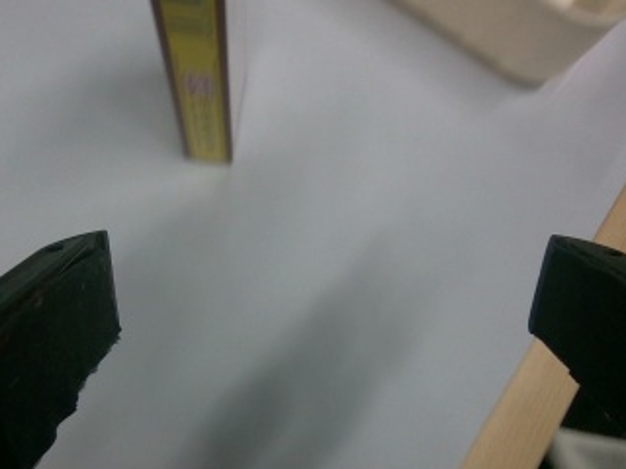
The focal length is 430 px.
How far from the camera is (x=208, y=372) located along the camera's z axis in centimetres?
16.6

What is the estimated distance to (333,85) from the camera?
0.23 metres

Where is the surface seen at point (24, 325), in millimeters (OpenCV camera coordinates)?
(-43, 14, 60)

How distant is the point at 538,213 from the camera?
0.22 m

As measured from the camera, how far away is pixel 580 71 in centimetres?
27.1

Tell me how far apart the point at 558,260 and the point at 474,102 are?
0.18 meters

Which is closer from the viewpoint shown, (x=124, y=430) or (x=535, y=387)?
(x=124, y=430)

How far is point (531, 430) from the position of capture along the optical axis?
0.18 meters

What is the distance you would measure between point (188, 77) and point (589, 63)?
254 millimetres

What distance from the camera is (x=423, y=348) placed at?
18.4 cm

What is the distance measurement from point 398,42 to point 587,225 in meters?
0.14

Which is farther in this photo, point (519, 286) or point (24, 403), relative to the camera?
point (519, 286)

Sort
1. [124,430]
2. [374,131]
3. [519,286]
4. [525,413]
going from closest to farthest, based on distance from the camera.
[124,430], [525,413], [519,286], [374,131]

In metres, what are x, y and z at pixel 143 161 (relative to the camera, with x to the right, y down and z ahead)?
(-0.081, -0.035, 0.197)

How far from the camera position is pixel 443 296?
19.5cm

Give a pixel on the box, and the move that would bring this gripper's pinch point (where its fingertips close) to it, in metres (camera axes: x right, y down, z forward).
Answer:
(200, 79), offset (-0.045, -0.061, 0.045)

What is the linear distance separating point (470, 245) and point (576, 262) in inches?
5.04

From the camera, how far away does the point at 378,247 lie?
0.20m
